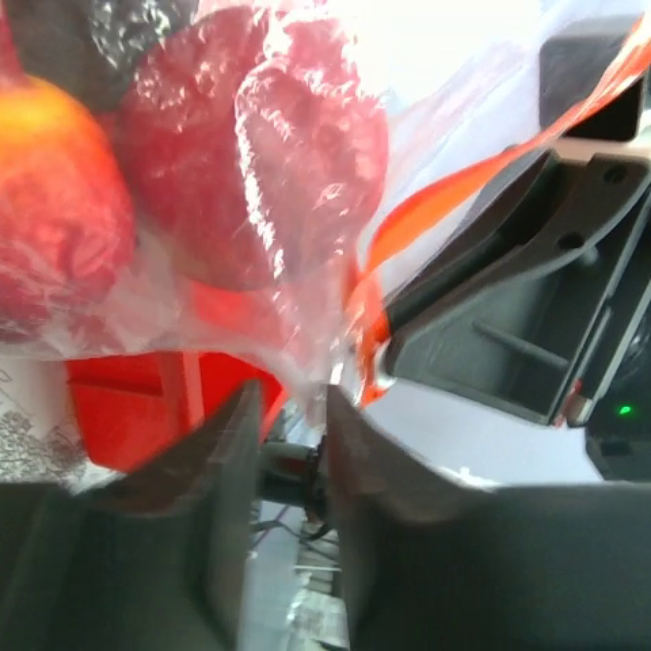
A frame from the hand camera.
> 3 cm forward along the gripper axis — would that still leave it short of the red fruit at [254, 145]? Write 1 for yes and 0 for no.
0
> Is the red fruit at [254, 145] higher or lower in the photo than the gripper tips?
higher
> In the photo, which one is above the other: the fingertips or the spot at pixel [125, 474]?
the fingertips
